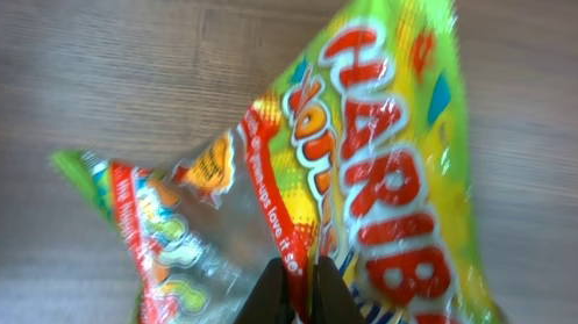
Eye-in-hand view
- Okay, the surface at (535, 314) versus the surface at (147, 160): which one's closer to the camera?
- The surface at (147, 160) is nearer.
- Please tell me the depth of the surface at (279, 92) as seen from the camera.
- 25.3 centimeters or so.
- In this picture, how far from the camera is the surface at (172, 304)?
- It's roughly 26.9 centimeters from the lens.
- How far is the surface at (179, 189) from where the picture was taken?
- The surface at (179, 189) sits about 25.8 centimeters away.
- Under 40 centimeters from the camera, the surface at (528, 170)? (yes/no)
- Yes.
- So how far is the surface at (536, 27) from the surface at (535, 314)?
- About 23.8 centimeters apart.
